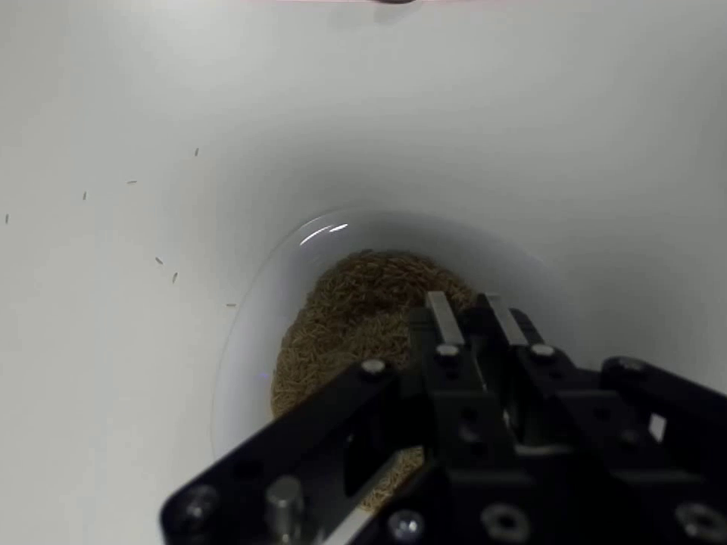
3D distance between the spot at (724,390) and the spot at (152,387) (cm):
37.0
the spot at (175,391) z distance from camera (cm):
35.5
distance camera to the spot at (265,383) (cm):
34.9
